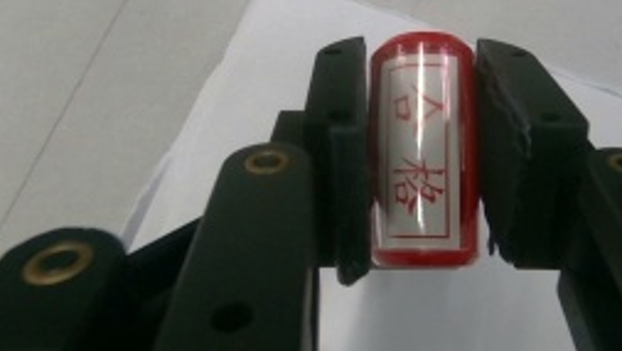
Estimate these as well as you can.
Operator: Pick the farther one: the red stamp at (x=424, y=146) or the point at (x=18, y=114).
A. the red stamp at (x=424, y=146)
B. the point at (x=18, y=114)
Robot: B.
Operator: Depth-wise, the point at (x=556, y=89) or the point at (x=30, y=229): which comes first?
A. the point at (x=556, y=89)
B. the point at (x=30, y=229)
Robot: A.
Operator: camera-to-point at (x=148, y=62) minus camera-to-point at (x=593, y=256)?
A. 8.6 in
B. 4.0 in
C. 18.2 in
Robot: B.
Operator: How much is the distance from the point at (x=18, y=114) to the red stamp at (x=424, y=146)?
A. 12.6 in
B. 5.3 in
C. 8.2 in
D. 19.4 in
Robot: B.
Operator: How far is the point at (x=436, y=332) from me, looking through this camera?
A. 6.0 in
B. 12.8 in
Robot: A.
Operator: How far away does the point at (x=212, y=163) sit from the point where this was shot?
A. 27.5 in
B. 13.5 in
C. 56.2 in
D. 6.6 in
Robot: D.
